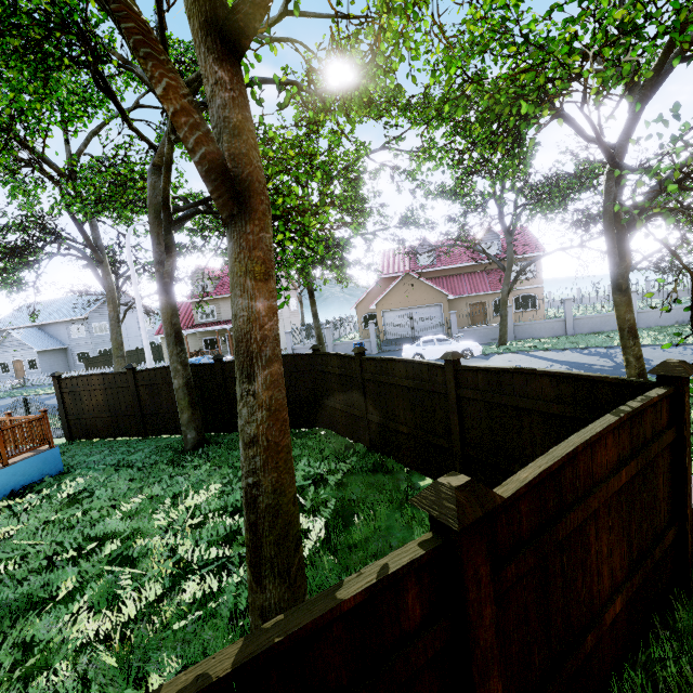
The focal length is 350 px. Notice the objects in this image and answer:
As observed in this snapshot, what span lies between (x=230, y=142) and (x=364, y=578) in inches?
136

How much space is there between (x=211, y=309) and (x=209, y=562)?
1220 inches

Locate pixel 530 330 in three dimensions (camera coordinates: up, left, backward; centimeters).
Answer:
(108, -1265, -2389)

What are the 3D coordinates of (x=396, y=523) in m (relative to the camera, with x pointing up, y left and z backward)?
(-2.96, -0.84, -5.79)

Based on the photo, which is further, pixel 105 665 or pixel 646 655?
pixel 105 665

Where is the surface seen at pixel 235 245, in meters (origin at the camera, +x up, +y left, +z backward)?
(0.93, 1.02, -3.19)

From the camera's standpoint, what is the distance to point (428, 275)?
34.6 metres

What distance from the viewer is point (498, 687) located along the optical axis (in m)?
1.87

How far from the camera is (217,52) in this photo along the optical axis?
303 centimetres

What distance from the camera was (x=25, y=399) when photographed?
43.4ft

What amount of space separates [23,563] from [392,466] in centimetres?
682

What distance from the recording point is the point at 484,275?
108 feet

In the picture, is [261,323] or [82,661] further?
[82,661]

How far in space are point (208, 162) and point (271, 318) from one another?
1439 mm

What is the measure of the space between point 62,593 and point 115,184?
39.0ft

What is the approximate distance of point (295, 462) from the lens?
8305 mm

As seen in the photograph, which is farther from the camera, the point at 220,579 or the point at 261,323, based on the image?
the point at 220,579

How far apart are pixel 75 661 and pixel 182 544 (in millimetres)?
2000

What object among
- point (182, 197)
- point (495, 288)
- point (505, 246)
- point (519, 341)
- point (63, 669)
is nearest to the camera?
point (63, 669)

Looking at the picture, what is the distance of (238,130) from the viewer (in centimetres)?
311

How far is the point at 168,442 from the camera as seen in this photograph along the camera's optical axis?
36.5 feet

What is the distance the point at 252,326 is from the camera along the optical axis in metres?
3.18

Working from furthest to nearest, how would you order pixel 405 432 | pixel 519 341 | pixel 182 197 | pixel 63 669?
pixel 519 341, pixel 182 197, pixel 405 432, pixel 63 669
